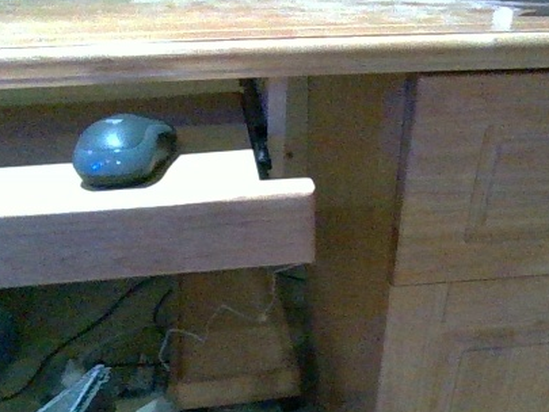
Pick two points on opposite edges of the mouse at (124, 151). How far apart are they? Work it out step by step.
Actual size: about 6.2 cm
Edge pixels: (73, 151), (172, 151)
Size in pixels = 172 - 73 = 99 px
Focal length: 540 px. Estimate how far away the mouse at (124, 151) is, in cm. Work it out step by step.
Depth = focal length * actual size / size in pixels = 540 * 6.2 / 99 = 33.8 cm
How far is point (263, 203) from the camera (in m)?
0.295
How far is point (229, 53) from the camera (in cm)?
38.7
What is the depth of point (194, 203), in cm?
29.0
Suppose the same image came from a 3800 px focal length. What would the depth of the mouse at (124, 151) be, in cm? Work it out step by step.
Depth = focal length * actual size / size in pixels = 3800 * 6.2 / 99 = 238.0 cm
